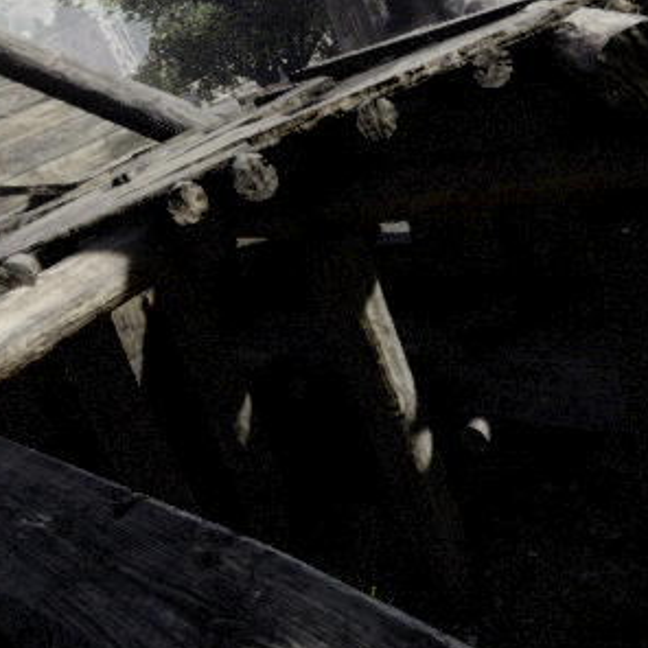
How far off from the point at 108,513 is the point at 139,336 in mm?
8734

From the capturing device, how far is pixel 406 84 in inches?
155

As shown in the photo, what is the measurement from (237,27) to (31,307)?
17790mm

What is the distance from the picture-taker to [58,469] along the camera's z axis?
1.87m

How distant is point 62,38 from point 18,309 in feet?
246

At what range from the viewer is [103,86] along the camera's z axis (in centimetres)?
624

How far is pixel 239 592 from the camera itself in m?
1.29

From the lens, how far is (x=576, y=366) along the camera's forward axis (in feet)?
23.1

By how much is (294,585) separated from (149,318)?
9264 mm

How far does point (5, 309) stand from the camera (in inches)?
139

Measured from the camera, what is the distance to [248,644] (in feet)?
3.90

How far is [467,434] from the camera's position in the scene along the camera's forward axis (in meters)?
6.81

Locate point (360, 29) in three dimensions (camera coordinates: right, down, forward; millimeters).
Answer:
(748, -6347, 14460)

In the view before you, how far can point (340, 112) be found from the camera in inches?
154

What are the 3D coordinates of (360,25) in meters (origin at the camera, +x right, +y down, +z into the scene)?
(0.75, -6.43, 14.43)

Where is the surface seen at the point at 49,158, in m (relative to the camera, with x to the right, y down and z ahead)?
(-3.53, -2.11, 8.34)

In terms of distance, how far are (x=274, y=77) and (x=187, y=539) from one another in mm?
23202

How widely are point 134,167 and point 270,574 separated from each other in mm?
3985
